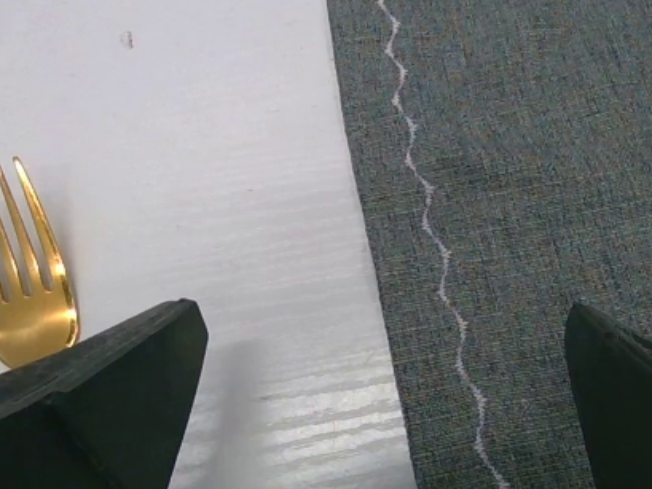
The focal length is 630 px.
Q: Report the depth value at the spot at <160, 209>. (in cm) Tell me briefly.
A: The spot at <160, 209> appears at a camera distance of 19.9 cm.
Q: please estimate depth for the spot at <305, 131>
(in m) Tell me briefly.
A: Seen from the camera, the spot at <305, 131> lies at a depth of 0.204 m.
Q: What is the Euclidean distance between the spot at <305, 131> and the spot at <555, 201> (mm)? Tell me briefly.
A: A string stretched from the spot at <305, 131> to the spot at <555, 201> would measure 83 mm.
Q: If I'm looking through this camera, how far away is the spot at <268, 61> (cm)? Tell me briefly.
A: The camera is separated from the spot at <268, 61> by 21.5 cm.
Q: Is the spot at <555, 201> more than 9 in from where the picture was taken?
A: no
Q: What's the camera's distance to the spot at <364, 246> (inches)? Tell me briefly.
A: The z-distance from the camera to the spot at <364, 246> is 7.4 in.
